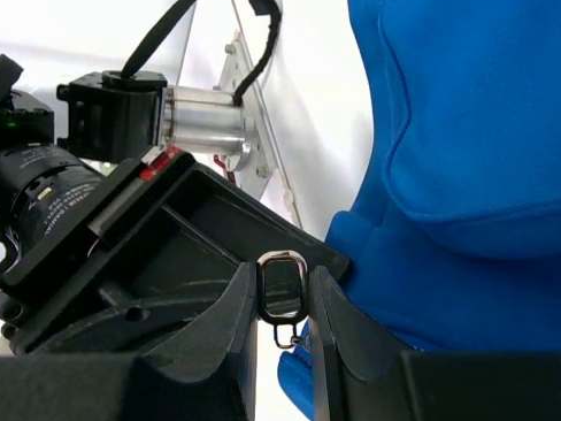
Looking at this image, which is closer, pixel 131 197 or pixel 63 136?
pixel 131 197

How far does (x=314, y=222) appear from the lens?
0.344 m

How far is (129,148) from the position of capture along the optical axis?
1.315ft

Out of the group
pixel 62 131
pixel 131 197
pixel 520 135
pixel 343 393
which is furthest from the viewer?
pixel 62 131

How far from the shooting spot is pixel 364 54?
261mm

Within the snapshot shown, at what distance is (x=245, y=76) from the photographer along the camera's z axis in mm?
470

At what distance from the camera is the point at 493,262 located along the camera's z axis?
6.33 inches

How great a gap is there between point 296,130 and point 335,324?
0.296 meters

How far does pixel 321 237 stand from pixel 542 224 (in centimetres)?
20.5

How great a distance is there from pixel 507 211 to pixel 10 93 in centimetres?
27.6

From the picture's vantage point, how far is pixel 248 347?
0.095 meters

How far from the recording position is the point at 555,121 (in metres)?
0.144

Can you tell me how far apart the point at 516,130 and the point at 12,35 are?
77.1 cm

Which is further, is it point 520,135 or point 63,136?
point 63,136

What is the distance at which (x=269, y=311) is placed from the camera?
13.8 cm

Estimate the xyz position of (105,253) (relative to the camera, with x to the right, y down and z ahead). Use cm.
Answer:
(-6.9, 1.7, 17.9)

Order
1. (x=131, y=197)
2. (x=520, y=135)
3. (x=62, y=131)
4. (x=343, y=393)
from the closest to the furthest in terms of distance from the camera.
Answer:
(x=343, y=393) → (x=520, y=135) → (x=131, y=197) → (x=62, y=131)

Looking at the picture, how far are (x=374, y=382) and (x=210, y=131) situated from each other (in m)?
0.416

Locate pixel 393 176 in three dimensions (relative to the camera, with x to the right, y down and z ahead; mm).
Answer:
(51, -15, 201)

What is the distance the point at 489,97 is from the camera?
17.2 centimetres

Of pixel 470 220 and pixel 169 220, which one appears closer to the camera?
pixel 470 220

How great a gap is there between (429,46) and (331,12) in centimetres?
14.1

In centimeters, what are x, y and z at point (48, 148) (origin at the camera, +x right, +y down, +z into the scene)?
(-12.9, -3.4, 25.4)
